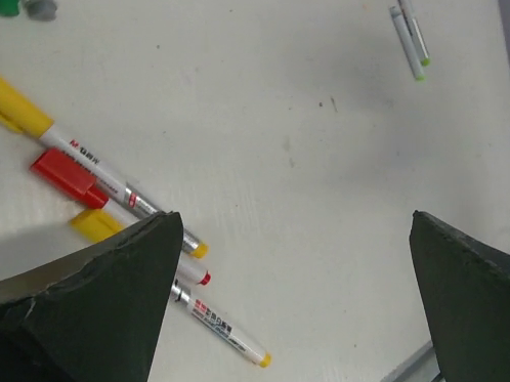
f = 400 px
- Please tell me the depth of the short yellow cap at (96, 223) as seen from the camera. Round it. Use a full sentence.
- Measured from the camera, the short yellow cap at (96, 223) is 0.18 metres away.
- Which is closer to the hand's fingertips, the red cap at (69, 177) or the long yellow cap at (6, 96)? Use a full sentence.
- From the fingertips, the nearer of the red cap at (69, 177) and the long yellow cap at (6, 96) is the red cap.
- How far left or right of the fingertips is the short yellow cap at (96, 223)? Round it. Use a full sentence.
- Lining my fingers up with the short yellow cap at (96, 223) takes a sideways move of 0.09 metres to the left.
